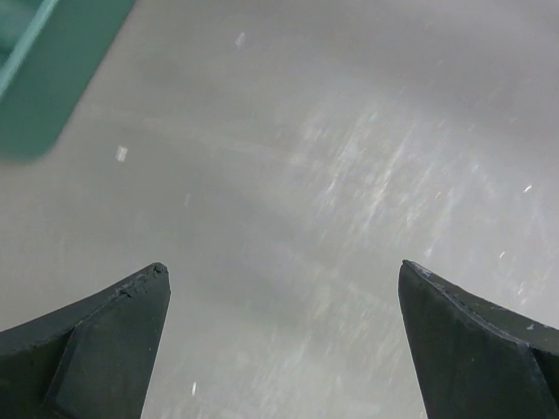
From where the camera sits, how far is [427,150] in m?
0.287

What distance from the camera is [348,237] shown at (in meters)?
0.273

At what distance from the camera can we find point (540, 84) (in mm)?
305

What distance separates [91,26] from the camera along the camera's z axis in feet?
0.737

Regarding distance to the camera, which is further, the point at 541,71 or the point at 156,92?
the point at 541,71

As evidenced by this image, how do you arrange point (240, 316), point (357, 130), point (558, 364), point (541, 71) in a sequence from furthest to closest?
point (541, 71), point (357, 130), point (240, 316), point (558, 364)

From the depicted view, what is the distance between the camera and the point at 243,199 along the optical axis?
266 millimetres

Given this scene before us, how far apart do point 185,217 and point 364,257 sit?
0.411ft

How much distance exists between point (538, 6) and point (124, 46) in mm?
316

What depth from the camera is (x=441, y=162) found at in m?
0.288

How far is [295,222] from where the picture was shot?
269 mm

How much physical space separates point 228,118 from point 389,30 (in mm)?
137

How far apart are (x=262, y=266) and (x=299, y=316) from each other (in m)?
0.041

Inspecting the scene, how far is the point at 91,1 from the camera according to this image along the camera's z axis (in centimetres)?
21.2

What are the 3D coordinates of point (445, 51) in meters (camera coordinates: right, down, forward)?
(0.125, -0.119, 0.297)

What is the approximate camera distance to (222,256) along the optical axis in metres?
0.260

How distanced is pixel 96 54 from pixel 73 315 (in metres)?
0.207

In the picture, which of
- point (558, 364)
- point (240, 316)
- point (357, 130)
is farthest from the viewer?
point (357, 130)

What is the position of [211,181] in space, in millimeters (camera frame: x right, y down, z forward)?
(-46, -19, 264)

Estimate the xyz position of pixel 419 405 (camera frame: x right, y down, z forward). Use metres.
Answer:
(0.098, 0.137, 0.268)

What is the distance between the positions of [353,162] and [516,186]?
128mm

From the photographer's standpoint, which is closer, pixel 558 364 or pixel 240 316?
pixel 558 364
